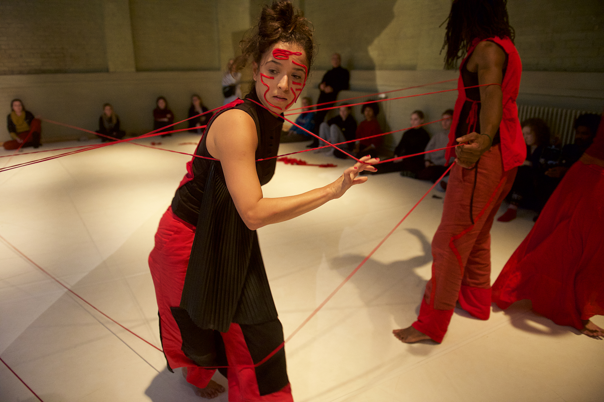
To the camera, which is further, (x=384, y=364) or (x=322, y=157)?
(x=322, y=157)

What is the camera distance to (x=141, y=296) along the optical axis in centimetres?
246

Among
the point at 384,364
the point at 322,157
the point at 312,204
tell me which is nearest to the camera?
the point at 312,204

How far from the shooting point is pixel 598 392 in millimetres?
1728

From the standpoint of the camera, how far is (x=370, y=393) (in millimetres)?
1717

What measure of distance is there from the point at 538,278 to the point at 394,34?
218 inches

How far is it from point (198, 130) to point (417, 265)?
767cm

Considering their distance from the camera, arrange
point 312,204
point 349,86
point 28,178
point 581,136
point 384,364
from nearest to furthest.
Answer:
point 312,204
point 384,364
point 581,136
point 28,178
point 349,86

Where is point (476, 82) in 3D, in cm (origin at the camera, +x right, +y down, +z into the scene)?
(83, -56, 188)

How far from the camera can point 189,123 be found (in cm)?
916

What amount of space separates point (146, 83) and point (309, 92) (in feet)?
12.2

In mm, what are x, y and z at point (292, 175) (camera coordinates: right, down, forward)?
(-131, -344, 5348)

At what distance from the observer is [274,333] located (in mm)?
1410

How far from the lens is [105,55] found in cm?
864

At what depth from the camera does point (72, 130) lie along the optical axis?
27.5ft

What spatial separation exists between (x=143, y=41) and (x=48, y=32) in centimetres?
182

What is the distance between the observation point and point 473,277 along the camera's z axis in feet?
7.31

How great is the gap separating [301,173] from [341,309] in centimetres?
327

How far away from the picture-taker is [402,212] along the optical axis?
395cm

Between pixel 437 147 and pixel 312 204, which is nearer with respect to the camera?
pixel 312 204

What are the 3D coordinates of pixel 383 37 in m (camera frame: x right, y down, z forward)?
(1.43, -2.87, 6.96)

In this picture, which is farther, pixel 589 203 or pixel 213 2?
pixel 213 2

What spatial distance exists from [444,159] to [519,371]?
374 cm
